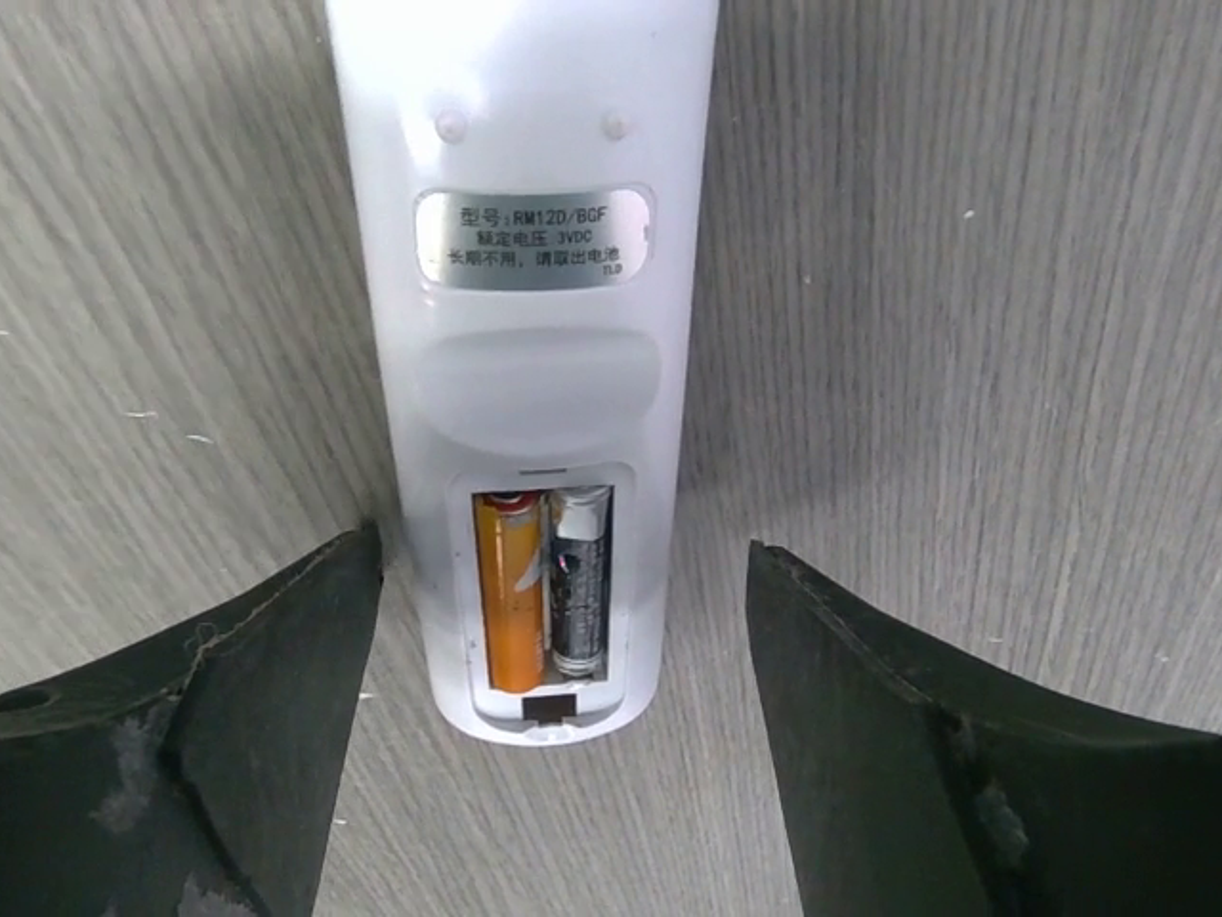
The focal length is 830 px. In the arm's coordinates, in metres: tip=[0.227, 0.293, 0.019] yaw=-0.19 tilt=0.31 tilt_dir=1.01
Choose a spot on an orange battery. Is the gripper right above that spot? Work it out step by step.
Orange battery: at (506, 511)
Going straight down, the gripper lands at: (558, 554)
Gap right in the picture ≈ -0.009 m
Gap up in the picture ≈ 0.025 m
Picture right, in the arm's axes = (cos(yaw), sin(yaw)) = (cos(-0.19), sin(-0.19)) = (0.982, -0.189)
Picture up, in the arm's axes = (-sin(yaw), cos(yaw)) = (0.189, 0.982)
Move = gap right × picture right + gap up × picture up = -0.009 × (0.982, -0.189) + 0.025 × (0.189, 0.982) = (-0.004, 0.026) m
New position = tip + move = (0.227, 0.293) + (-0.004, 0.026) = (0.223, 0.319) m
Length of the move = √((-0.004)² + 0.026²) = 0.026 m
Lined up (within 0.02 m)? 0.026 ≥ 0.02, so no
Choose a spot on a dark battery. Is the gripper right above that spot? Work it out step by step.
Dark battery: at (579, 543)
Going straight down, the gripper lands at: (558, 554)
Gap right in the picture ≈ 0.002 m
Gap up in the picture ≈ 0.018 m
Picture right, in the arm's axes = (cos(yaw), sin(yaw)) = (cos(-0.19), sin(-0.19)) = (0.982, -0.189)
Picture up, in the arm's axes = (-sin(yaw), cos(yaw)) = (0.189, 0.982)
Move = gap right × picture right + gap up × picture up = 0.002 × (0.982, -0.189) + 0.018 × (0.189, 0.982) = (0.005, 0.017) m
New position = tip + move = (0.227, 0.293) + (0.005, 0.017) = (0.232, 0.310) m
Length of the move = √(0.005² + 0.017²) = 0.018 m
Lined up (within 0.02 m)? 0.018 < 0.02, so yes
